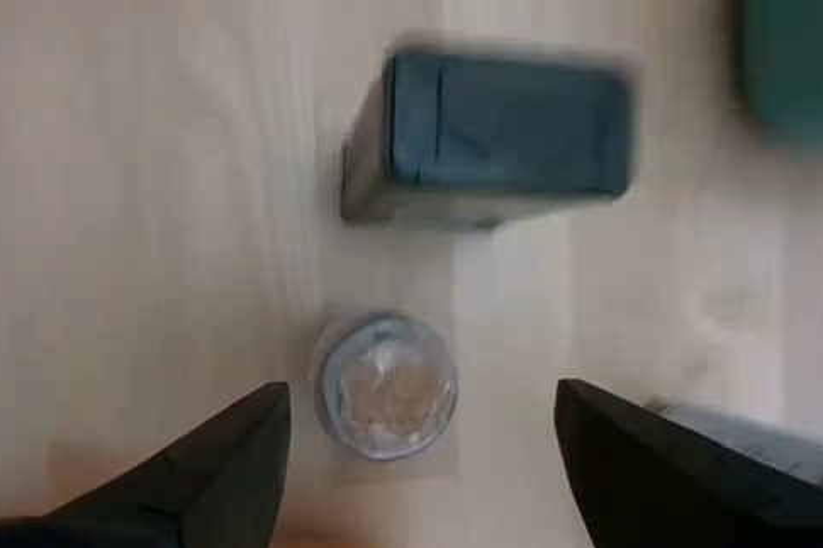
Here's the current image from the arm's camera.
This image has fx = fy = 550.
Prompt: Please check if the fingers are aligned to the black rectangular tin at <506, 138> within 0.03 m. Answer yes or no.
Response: No

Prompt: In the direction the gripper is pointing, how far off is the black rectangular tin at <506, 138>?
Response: Approx. 1 in.

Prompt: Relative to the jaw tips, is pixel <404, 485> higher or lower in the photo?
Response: Lower.

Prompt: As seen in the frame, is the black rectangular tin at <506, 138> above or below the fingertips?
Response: Above.

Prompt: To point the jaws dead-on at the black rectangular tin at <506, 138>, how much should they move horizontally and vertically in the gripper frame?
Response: Right 1 in, up 2 in.

